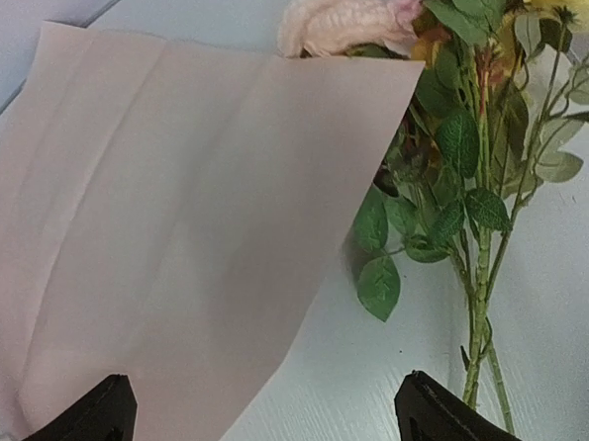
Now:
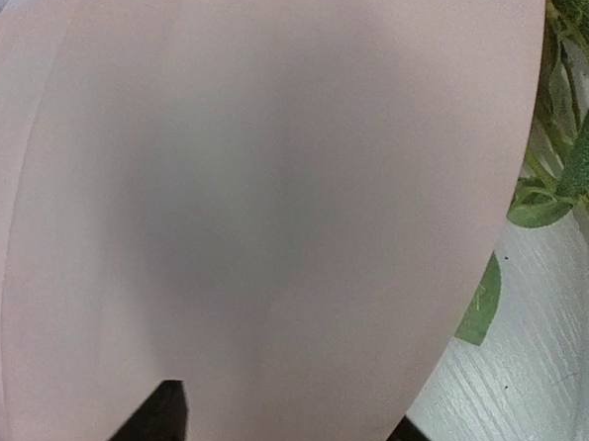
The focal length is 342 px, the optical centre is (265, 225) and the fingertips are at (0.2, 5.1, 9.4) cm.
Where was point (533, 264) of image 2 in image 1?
[423, 284]
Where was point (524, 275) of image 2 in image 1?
[417, 289]
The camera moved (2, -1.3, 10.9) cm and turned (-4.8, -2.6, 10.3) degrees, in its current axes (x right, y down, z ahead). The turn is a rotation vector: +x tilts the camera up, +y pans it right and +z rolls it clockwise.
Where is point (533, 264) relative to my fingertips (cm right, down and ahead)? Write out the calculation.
Match in image 1: (423, 284)
Lens distortion: too large to triangulate
Estimated depth ≈ 9.8 cm
Right of the camera ≈ 9.8 cm
Down from the camera ≈ 1.4 cm
Offset = (right, down, depth) - fingertips = (9.8, 1.4, 9.8) - (0.2, 5.1, 9.4) = (9.6, -3.7, 0.4) cm
Would closing now pinch that exact spot? no
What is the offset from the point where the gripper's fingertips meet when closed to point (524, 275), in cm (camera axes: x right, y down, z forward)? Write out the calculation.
Match in image 1: (417, 289)
Lens distortion: too large to triangulate
Estimated depth ≈ 9.9 cm
Right of the camera ≈ 9.5 cm
Down from the camera ≈ 1.8 cm
Offset = (right, down, depth) - fingertips = (9.5, 1.8, 9.9) - (0.2, 5.1, 9.4) = (9.3, -3.3, 0.5) cm
Would closing now pinch that exact spot? no
